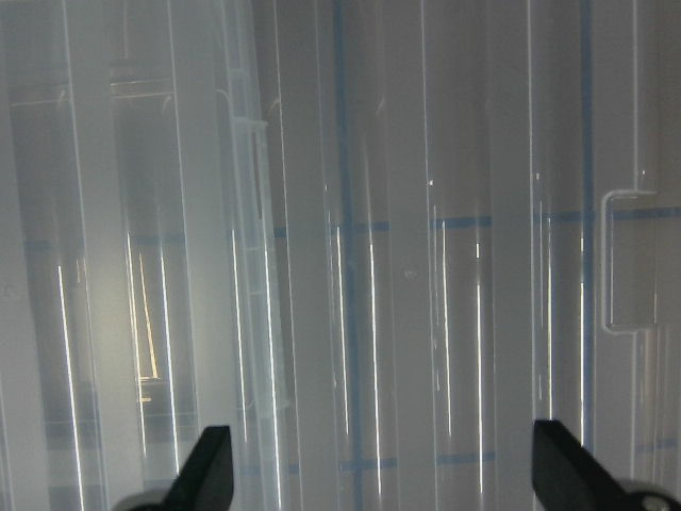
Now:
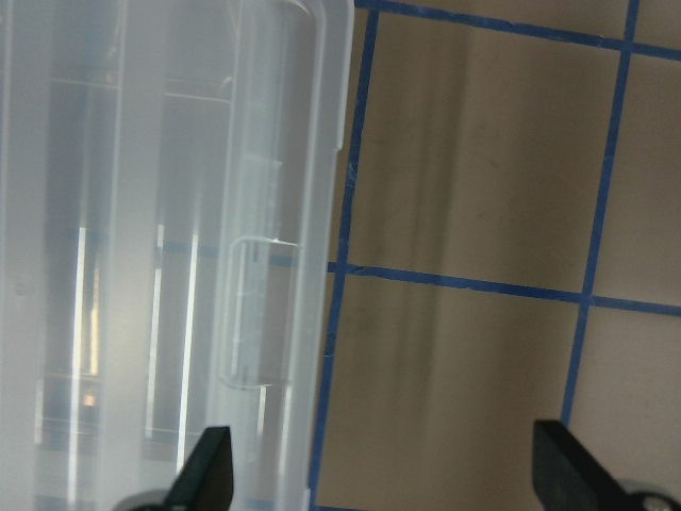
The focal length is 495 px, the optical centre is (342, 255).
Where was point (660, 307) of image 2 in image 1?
[662, 211]
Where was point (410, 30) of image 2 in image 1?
out of view
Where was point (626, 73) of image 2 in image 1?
out of view
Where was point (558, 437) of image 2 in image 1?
on the gripper
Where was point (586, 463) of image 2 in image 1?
on the gripper
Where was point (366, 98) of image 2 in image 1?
[340, 62]
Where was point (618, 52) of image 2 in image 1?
out of view
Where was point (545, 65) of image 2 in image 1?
out of view
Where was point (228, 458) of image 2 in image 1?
on the gripper
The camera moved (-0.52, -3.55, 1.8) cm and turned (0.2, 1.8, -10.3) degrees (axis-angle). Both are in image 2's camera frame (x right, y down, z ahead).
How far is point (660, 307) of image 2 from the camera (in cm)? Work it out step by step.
In image 1: (662, 211)
Lens distortion: small
With the camera's turn undone = (662, 211) rotated by (-0.2, -1.8, 10.3) degrees = (643, 269)
Parallax in y = 269 - 307 = -38 px
Pixels from centre = 269 - 255 = 14 px
Depth = (focal length × move down - pixels from centre × move ahead) / parallax = (495 × (-3.55) - 14 × 1.8) / (-38) = (-1757.25 - 25.2) / (-38) = -1782.45 / (-38) = 46.9 cm
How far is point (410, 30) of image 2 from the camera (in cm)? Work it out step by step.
In image 1: out of view, so can't triangulate
Depth by eye ≈ 43.8 cm
